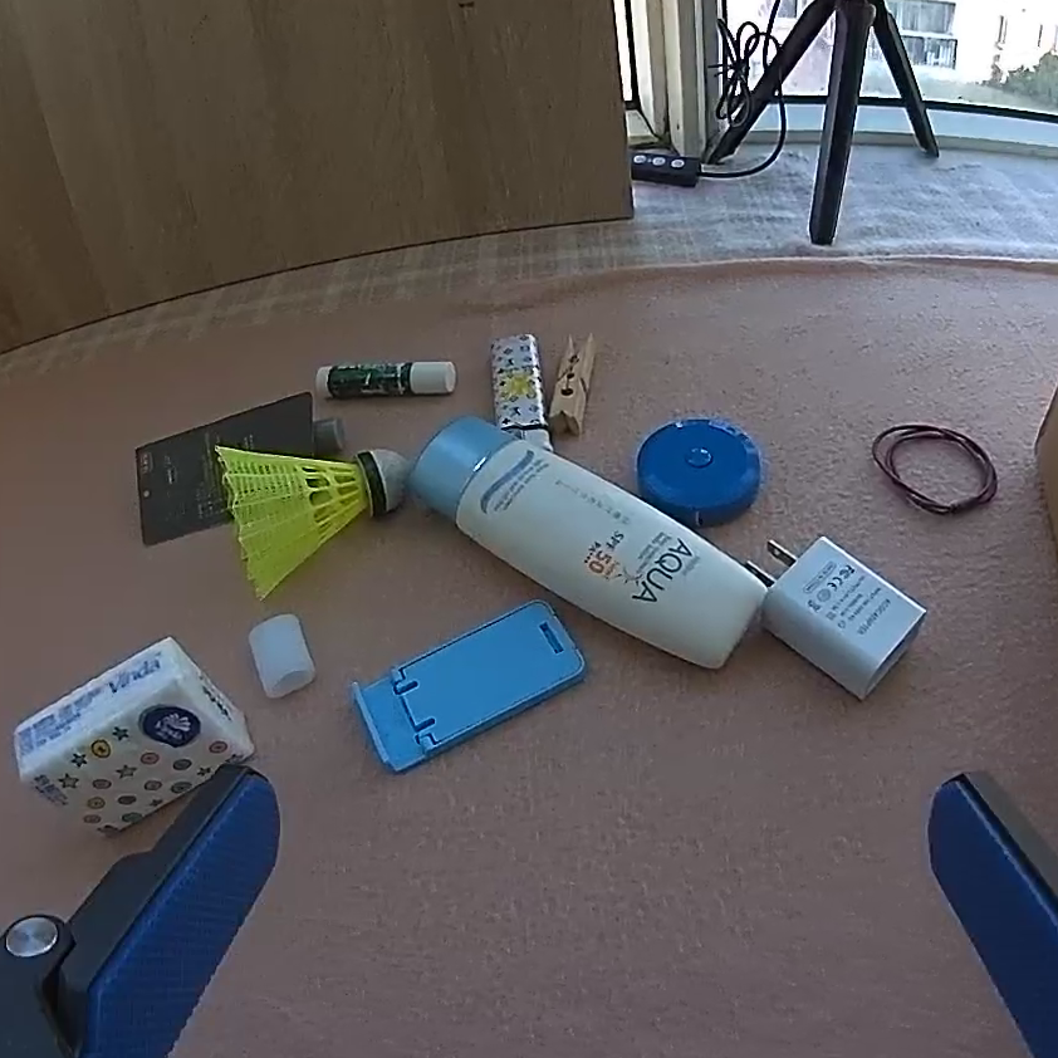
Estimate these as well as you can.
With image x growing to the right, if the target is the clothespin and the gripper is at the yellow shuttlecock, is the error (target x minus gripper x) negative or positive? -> positive
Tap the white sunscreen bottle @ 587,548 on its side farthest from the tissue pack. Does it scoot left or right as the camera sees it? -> left
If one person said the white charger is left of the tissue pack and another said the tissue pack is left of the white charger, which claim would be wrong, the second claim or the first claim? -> the first claim
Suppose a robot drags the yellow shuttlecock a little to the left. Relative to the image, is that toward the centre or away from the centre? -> away from the centre
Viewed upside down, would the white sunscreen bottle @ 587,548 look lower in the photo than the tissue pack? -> yes
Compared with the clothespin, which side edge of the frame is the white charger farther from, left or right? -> left
